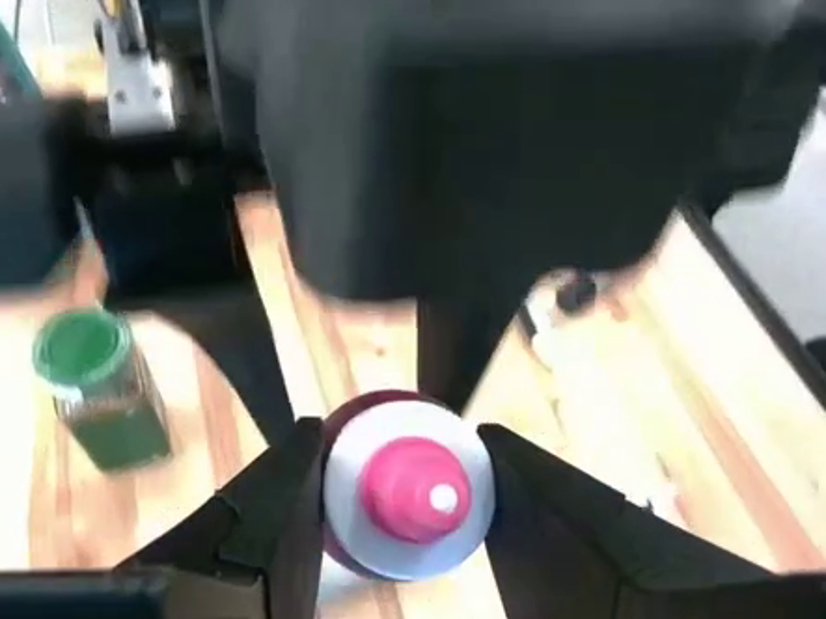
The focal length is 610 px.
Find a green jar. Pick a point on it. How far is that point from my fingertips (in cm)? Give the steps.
Where the fingertips would meet: pixel (402, 447), depth ≈ 11.0 cm
Green jar: pixel (90, 366), depth ≈ 27.2 cm
Ahead = object depth − fingertip depth = 27.2 − 11.0 = 16.2 cm
Right of the fingertips ≈ -12.6 cm
Down from the fingertips ≈ -0.8 cm
Total distance = √(ahead² + right² + down²) = √(16.2² + (-12.6)² + (-0.8)²) = 20.5 cm
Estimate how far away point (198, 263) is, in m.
0.123
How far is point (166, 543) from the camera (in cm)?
6.4
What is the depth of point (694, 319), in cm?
44.2
